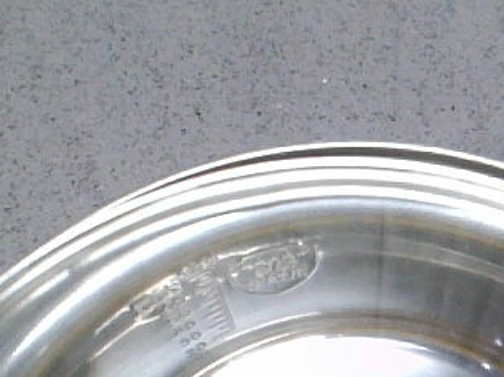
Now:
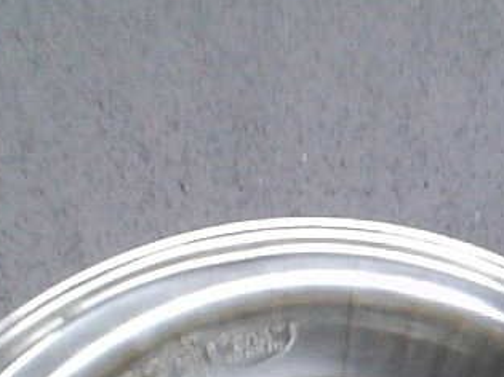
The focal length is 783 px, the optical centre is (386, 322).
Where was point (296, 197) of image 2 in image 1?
[317, 123]
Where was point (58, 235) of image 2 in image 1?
[71, 165]
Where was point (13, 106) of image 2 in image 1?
[21, 30]
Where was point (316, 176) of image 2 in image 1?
[337, 100]
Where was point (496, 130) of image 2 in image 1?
out of view
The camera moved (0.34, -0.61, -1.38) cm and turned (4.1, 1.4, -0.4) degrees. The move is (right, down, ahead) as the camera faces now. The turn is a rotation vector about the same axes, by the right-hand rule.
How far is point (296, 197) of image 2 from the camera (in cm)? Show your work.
Match in image 1: (317, 123)
Lens distortion: small
Without the rotation = (317, 123) rotated by (-4.1, -1.4, 0.4) degrees = (300, 181)
Disparity in y = 181 - 197 = -16 px
Pixels from centre = 181 - 322 = -141 px
Depth = (focal length * move down - pixels from centre * move ahead) / disparity = (783 * (-0.61) - (-141) * (-1.38)) / (-16) = (-477.63 - 194.58) / (-16) = -672.21 / (-16) = 42.0 cm
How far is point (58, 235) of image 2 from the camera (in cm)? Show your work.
Match in image 1: (71, 165)
Lens distortion: small
Without the rotation = (71, 165) rotated by (-4.1, -1.4, 0.4) degrees = (53, 219)
Disparity in y = 219 - 235 = -16 px
Pixels from centre = 219 - 322 = -103 px
Depth = (focal length * move down - pixels from centre * move ahead) / disparity = (783 * (-0.61) - (-103) * (-1.38)) / (-16) = (-477.63 - 142.14) / (-16) = -619.77 / (-16) = 38.7 cm
